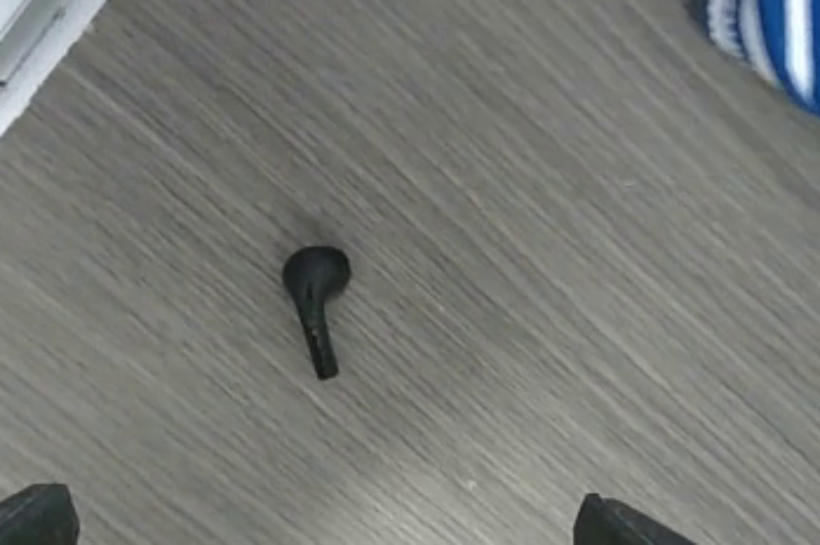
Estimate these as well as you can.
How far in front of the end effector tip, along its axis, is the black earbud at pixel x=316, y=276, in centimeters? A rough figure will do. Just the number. 8
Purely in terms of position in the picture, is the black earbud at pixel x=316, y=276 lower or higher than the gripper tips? higher
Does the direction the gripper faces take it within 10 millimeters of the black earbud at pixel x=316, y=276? no
